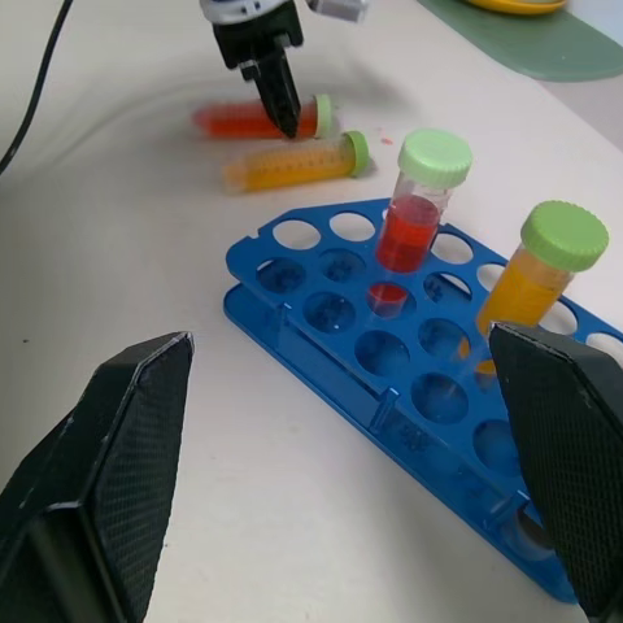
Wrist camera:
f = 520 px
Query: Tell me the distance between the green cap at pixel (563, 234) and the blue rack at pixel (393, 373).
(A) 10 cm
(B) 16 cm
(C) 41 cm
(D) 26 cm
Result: A
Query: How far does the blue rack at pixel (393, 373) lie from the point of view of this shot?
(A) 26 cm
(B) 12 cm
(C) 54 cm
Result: A
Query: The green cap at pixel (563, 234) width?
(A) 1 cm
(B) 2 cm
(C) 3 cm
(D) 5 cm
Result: C
